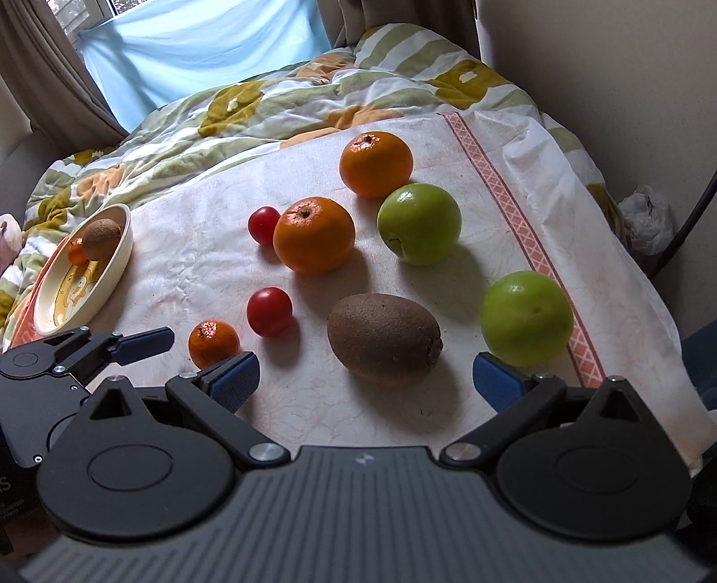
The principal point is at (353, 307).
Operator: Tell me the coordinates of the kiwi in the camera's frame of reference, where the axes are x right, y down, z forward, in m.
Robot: 0.011, 0.032, 0.170
